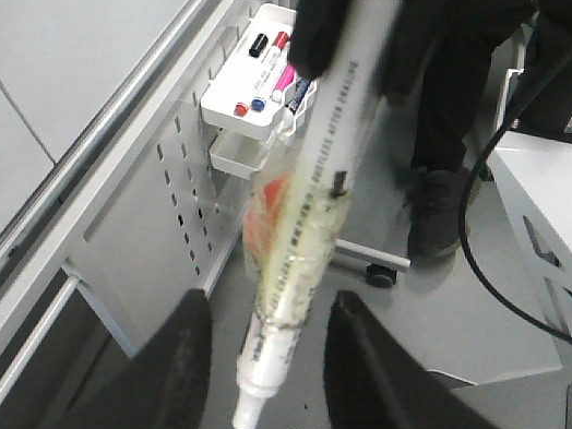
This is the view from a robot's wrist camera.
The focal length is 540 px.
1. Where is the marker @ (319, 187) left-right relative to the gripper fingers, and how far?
Right by 1.2 cm
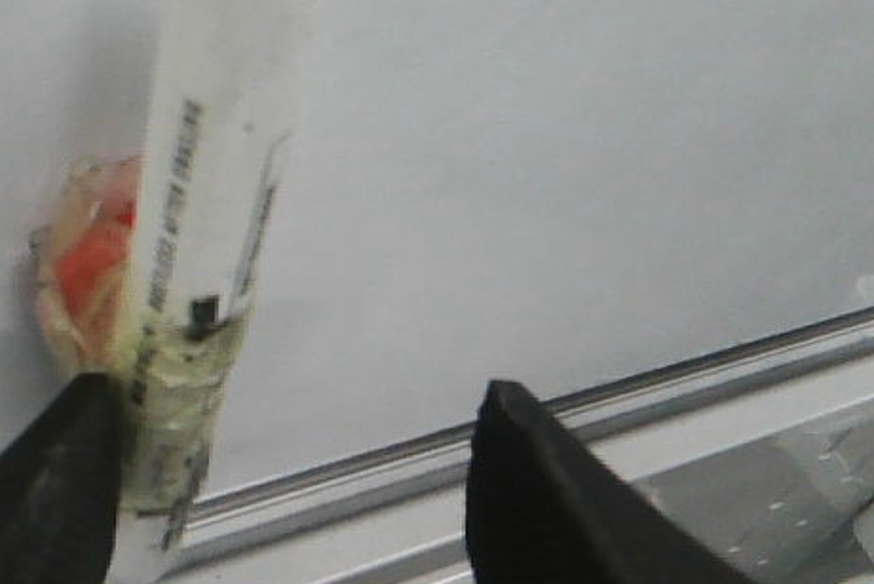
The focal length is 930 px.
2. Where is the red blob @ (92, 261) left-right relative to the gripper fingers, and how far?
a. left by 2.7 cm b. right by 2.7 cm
a
